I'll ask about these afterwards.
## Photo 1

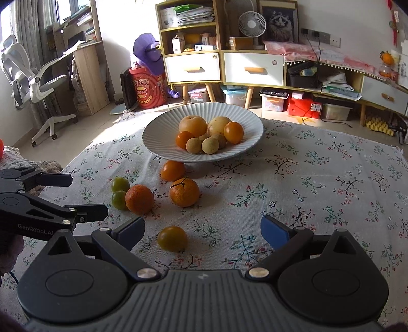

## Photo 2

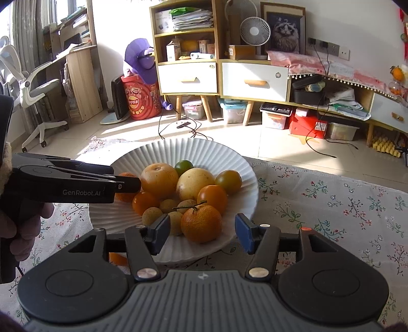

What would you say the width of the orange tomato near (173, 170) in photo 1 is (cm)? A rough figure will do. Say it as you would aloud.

four centimetres

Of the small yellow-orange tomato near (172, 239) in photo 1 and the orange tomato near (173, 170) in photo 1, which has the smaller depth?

the small yellow-orange tomato

